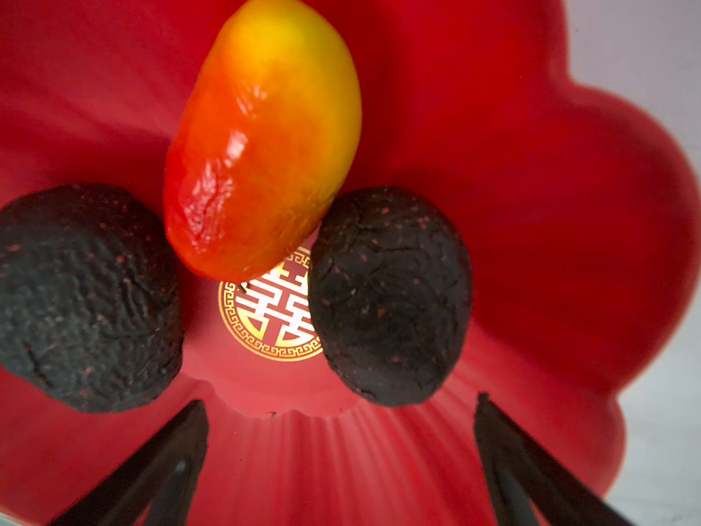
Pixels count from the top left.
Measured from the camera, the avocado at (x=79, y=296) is 8 cm away.
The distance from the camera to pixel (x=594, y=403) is 10 cm.
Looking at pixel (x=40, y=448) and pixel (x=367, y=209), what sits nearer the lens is pixel (x=367, y=209).
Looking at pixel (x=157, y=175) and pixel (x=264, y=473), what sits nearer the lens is pixel (x=157, y=175).
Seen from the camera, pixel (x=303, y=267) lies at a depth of 13 cm.
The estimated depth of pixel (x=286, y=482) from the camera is 16 cm.
